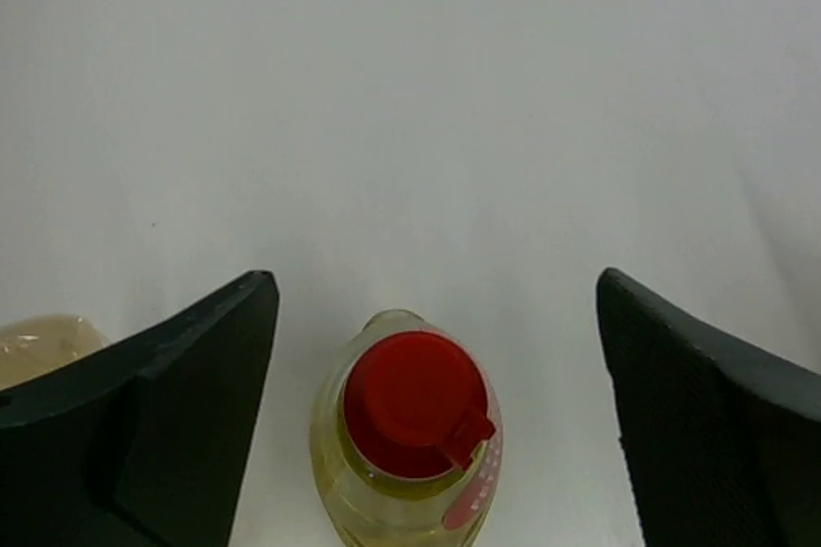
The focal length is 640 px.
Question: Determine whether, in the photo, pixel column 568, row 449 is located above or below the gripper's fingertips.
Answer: Pixel column 568, row 449 appears below the gripper's fingertips in the photo.

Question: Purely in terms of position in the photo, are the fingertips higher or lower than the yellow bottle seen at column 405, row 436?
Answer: In the photo, the fingertips appear higher than the yellow bottle seen at column 405, row 436.

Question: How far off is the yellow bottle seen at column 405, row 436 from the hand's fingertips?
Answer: 3.9 cm, roughly.

